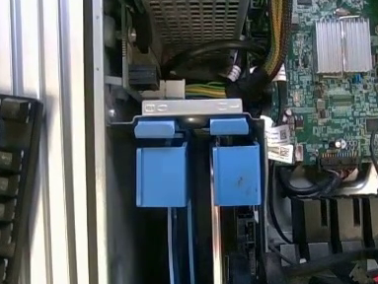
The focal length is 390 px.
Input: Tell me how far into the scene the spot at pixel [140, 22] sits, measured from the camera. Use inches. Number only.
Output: 8.0
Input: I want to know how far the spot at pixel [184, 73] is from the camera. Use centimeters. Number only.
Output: 28.3
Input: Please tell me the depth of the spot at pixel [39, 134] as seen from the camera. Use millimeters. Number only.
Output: 333
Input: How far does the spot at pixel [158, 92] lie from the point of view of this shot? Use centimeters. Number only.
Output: 22.6
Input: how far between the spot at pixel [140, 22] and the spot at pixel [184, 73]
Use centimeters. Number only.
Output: 8.4
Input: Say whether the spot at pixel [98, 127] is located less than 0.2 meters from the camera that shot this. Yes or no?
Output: yes
